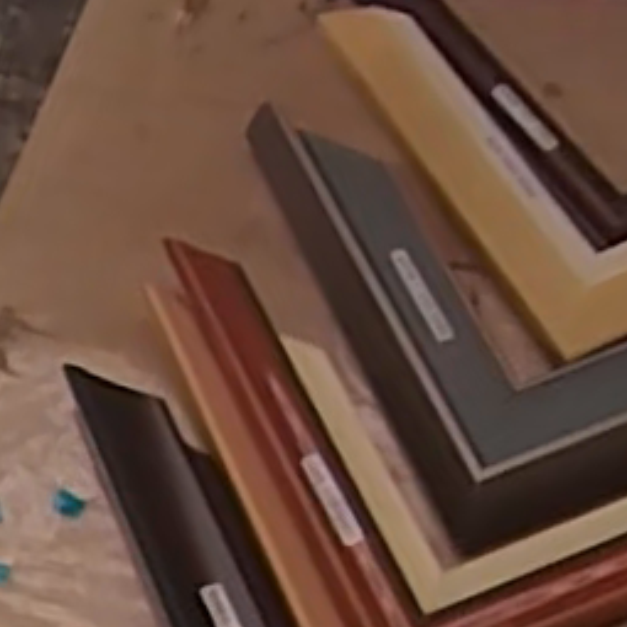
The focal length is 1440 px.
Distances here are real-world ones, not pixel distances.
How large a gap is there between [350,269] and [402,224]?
1.82 inches

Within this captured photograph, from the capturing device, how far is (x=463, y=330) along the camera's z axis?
0.547 meters

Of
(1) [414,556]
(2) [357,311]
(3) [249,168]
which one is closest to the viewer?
(1) [414,556]

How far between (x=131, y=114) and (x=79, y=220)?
58mm

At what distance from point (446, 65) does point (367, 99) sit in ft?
0.117

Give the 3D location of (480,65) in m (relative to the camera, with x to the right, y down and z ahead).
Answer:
(0.070, -0.105, 0.615)

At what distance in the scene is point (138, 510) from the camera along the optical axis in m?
0.508

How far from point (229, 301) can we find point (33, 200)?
0.391ft

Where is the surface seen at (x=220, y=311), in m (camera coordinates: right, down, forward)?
(-0.035, -0.001, 0.541)

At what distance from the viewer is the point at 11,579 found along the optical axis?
0.523m

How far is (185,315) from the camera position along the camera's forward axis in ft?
1.798

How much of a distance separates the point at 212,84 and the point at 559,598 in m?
0.284

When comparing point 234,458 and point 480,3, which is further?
point 480,3

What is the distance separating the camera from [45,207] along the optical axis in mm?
609

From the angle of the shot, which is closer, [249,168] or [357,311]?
[357,311]

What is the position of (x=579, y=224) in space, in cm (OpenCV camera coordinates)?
(10.1, -3.4, 56.2)

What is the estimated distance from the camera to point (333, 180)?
600 mm

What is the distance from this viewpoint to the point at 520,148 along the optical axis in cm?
58.6

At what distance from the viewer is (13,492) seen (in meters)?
0.525

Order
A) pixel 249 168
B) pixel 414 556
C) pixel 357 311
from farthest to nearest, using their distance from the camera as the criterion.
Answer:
pixel 249 168
pixel 357 311
pixel 414 556

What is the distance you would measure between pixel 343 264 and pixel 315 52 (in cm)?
13.1

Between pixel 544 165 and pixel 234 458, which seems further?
pixel 544 165

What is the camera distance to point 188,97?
0.639 m
